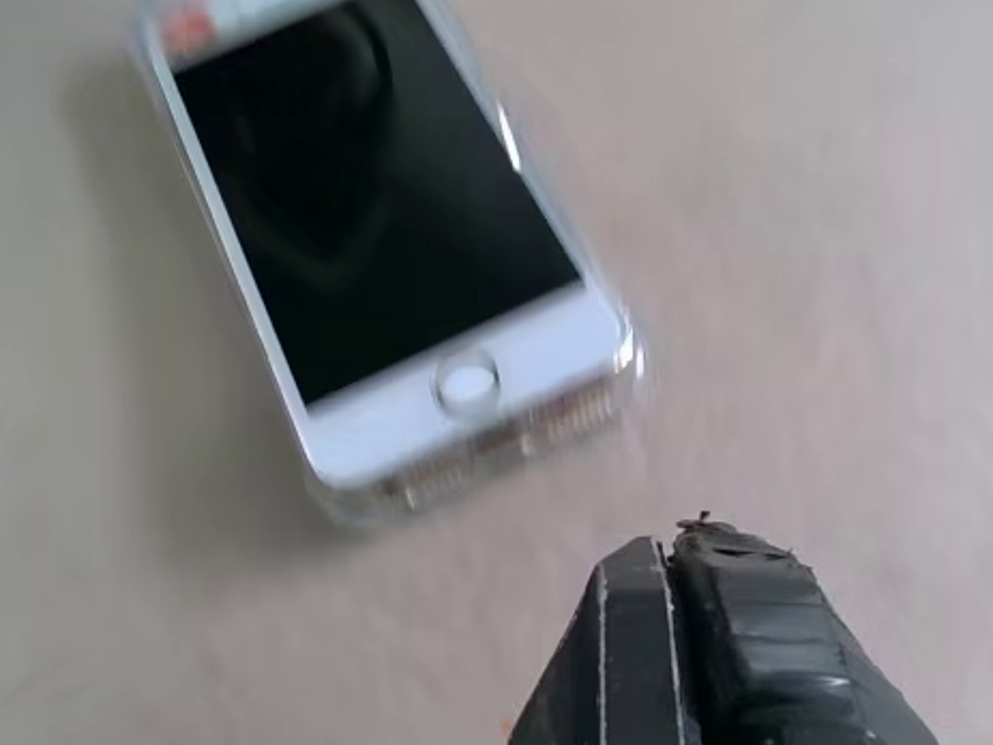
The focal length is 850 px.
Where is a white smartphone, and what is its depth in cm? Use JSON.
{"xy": [442, 333], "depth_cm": 14.3}
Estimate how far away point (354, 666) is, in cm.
13.5
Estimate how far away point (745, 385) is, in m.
0.15
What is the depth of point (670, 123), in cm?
16.5
